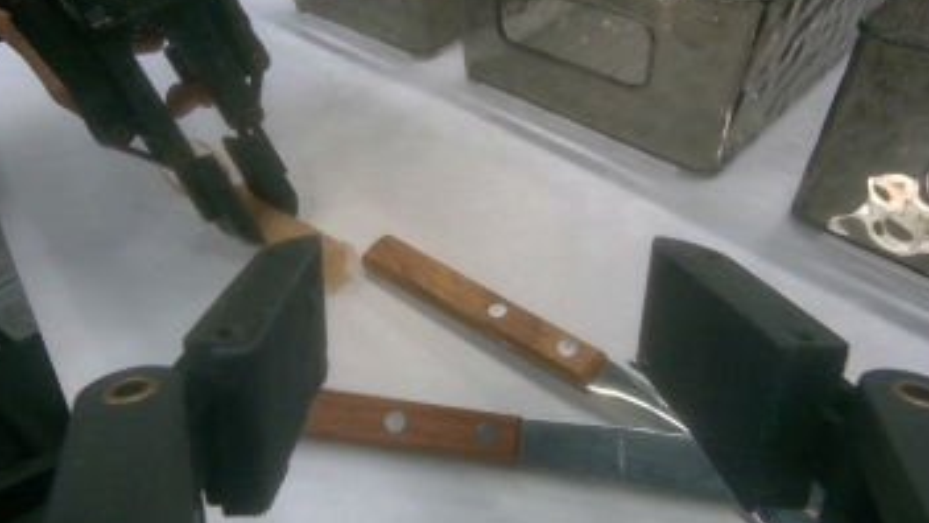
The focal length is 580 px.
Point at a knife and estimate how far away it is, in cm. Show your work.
Position in the image: (640, 455)
Opposite edges: (517, 463), (524, 418)
Size in the image = sqrt((524 - 517)^2 + (463 - 418)^2) = 46 px
Actual size ≈ 1.2 cm
Distance from the camera = focal length * actual size / size in the image = 580 * 1.2 / 46 = 15.1 cm
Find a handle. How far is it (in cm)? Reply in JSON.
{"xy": [566, 355], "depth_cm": 17.9}
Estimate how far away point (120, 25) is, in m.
0.193
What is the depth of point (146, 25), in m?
0.209
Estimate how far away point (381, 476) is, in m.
0.170
